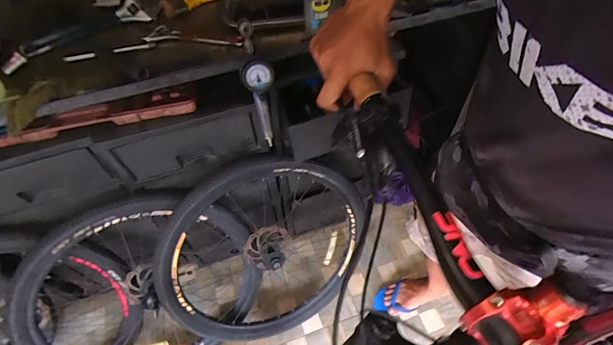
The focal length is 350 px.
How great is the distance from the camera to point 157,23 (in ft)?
2.549

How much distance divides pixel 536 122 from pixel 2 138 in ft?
3.093

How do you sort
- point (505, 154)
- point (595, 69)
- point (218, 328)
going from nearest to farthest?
point (595, 69) → point (505, 154) → point (218, 328)

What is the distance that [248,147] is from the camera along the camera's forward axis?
89.4 centimetres

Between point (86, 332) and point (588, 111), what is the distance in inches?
53.66

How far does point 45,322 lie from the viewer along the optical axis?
100.9 centimetres

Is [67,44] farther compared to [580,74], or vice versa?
[67,44]

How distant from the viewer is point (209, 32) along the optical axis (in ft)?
2.470

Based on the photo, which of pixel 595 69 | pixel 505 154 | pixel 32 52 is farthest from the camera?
pixel 32 52

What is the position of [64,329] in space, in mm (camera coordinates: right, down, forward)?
(-743, 483, 1080)

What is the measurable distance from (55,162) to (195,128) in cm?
32.0

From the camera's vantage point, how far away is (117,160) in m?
0.792

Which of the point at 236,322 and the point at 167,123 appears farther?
the point at 236,322

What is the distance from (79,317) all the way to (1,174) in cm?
57.6

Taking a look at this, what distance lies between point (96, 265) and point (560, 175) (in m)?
1.082

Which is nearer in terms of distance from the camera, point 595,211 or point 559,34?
point 559,34

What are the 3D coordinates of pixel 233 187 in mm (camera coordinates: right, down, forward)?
(-188, 39, 903)

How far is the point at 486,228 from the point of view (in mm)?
538

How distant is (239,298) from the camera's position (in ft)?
3.622

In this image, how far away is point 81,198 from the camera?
34.98 inches

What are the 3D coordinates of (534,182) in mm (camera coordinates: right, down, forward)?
(221, 10, 334)

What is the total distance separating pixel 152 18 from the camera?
79.4 centimetres

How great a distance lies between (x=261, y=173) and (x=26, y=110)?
0.490 m
